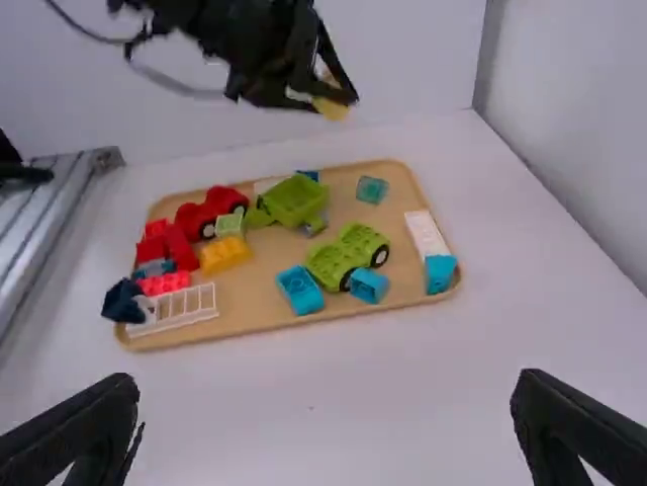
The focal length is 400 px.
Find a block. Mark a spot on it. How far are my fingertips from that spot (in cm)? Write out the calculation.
Where the fingertips would meet: pixel (327, 393), depth: about 9.5 cm
Block: pixel (299, 289), depth: about 41.7 cm
Forward = object depth - fingertip depth = 41.7 - 9.5 = 32.2 cm
Right of the fingertips: about -2.7 cm
Down from the fingertips: about 0.8 cm
Distance = sqrt(forward^2 + right^2 + down^2) = sqrt(32.2^2 + (-2.7)^2 + 0.8^2) = 32.3 cm
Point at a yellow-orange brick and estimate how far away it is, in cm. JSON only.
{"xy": [227, 252], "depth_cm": 47.0}
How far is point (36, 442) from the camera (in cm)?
6.3
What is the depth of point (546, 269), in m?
0.432
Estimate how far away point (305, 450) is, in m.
0.325
